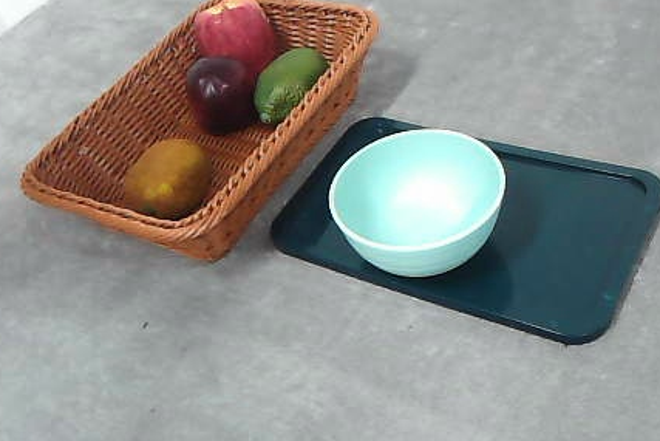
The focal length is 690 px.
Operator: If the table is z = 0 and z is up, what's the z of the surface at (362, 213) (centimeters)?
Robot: Its height is 4 cm.
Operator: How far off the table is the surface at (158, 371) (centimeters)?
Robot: Its height is 0 cm.
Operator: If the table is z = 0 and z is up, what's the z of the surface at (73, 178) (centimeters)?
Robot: It's 4 cm up.
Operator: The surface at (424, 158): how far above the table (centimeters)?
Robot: Its height is 4 cm.
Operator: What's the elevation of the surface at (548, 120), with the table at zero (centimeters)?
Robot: It's 0 cm up.
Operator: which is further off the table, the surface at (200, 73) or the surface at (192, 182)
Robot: It's the surface at (200, 73).
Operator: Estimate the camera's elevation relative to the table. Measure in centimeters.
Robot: The camera is at 38 cm.
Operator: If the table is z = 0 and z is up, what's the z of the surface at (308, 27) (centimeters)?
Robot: It's 5 cm up.
